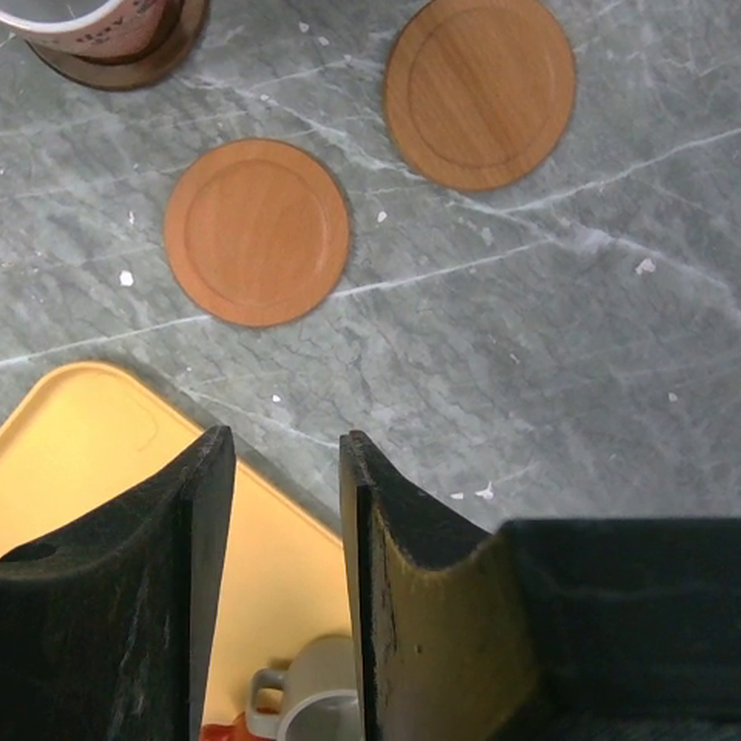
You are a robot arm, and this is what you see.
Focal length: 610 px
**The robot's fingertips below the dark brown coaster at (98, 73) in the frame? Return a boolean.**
true

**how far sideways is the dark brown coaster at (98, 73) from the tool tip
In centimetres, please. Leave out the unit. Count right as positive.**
-9.3

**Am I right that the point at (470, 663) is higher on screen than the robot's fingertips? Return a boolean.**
false

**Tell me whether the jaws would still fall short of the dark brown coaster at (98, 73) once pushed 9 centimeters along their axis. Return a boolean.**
true

